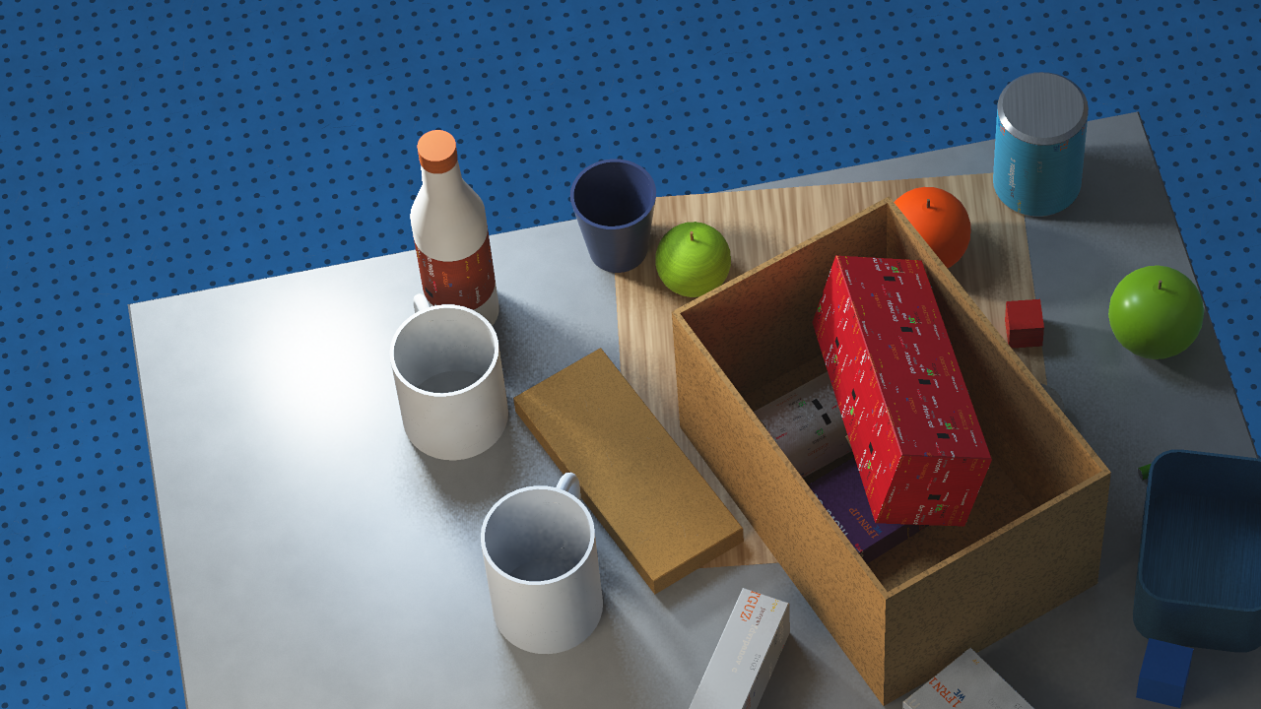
excess range of pixel (337, 161) relative to the cup at (615, 213) - 0.99 m
excess range of pixel (314, 119) relative to pixel (1142, 294) - 1.16 m
the mug at (449, 380) camera distance - 2.92 m
